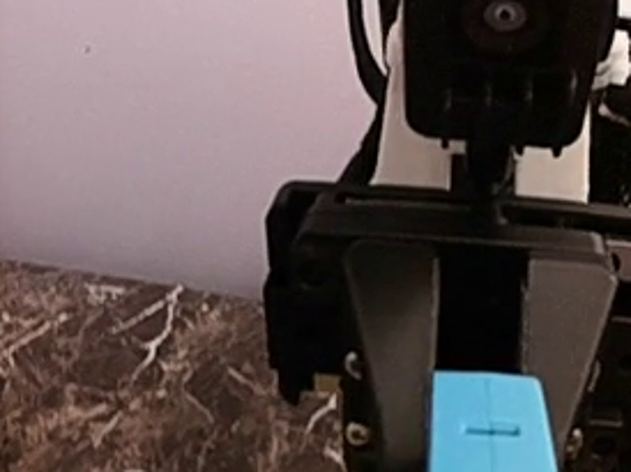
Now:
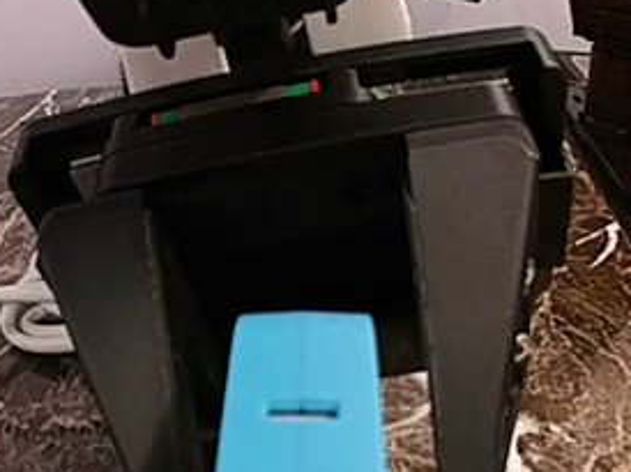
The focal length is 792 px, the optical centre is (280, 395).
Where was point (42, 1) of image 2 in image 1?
[189, 198]
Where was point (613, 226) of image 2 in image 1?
out of view
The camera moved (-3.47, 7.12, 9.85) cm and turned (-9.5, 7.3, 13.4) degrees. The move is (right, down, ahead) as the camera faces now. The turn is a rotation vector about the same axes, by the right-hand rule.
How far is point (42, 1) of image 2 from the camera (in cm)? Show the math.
Match in image 1: (189, 198)
Lens distortion: too large to triangulate
Estimated depth: about 66.4 cm
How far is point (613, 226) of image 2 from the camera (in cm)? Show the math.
Match in image 1: out of view, so can't triangulate
Estimated depth: about 41.9 cm
